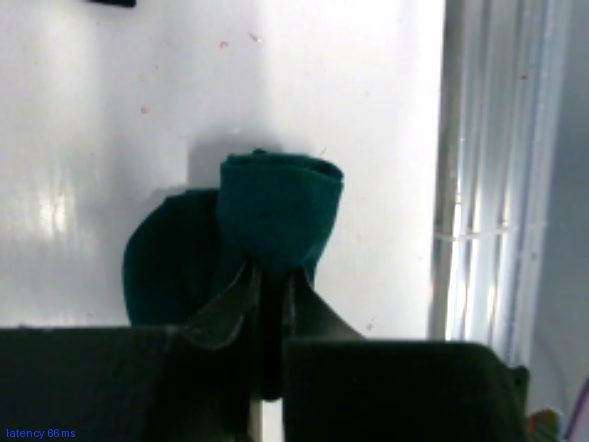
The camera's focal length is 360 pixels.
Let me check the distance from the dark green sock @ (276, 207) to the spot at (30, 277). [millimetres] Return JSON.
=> {"result_mm": 95}
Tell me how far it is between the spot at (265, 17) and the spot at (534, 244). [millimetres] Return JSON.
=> {"result_mm": 234}
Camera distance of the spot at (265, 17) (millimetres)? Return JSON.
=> {"result_mm": 153}
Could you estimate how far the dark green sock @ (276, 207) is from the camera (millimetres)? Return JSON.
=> {"result_mm": 125}
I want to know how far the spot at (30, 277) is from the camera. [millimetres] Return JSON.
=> {"result_mm": 132}
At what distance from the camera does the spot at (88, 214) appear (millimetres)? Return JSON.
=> {"result_mm": 137}
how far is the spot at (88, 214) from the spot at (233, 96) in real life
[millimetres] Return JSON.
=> {"result_mm": 75}
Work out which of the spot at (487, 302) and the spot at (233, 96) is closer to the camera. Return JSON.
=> {"result": "spot at (233, 96)"}
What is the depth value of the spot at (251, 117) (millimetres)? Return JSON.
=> {"result_mm": 158}
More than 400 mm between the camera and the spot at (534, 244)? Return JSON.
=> {"result": false}
